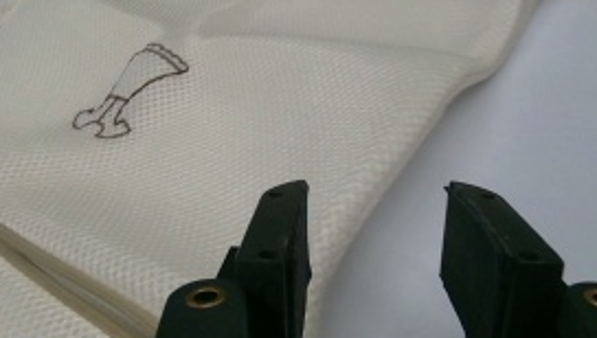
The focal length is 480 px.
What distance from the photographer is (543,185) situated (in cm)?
21.4

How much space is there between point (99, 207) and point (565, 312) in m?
0.217

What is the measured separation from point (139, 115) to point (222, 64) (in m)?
0.056

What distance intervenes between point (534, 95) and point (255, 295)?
23.8 cm

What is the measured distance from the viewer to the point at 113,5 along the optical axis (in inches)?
14.20

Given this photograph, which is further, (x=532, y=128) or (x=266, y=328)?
(x=532, y=128)

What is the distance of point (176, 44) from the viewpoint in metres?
0.307

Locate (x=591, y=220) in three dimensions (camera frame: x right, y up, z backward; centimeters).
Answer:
(12.8, -2.2, -19.7)

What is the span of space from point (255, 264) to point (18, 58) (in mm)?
351

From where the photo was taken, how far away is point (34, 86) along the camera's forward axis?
0.328 meters

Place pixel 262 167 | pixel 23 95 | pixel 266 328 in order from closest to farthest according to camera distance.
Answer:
1. pixel 266 328
2. pixel 262 167
3. pixel 23 95

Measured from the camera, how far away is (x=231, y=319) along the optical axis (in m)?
0.064

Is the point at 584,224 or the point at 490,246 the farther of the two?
the point at 584,224

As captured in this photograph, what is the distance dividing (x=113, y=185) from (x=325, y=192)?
11.3cm

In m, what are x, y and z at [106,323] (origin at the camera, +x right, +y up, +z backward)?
(-0.075, -0.061, -0.188)

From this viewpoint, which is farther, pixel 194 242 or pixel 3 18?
pixel 3 18

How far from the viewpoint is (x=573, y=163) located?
221 millimetres

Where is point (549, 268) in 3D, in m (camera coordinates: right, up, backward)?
(0.039, -0.015, -0.069)

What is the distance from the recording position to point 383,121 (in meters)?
0.225

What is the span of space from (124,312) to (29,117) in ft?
0.574

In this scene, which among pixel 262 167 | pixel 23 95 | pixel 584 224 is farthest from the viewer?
pixel 23 95

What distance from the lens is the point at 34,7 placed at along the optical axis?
0.382 meters

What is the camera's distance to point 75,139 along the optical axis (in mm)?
276
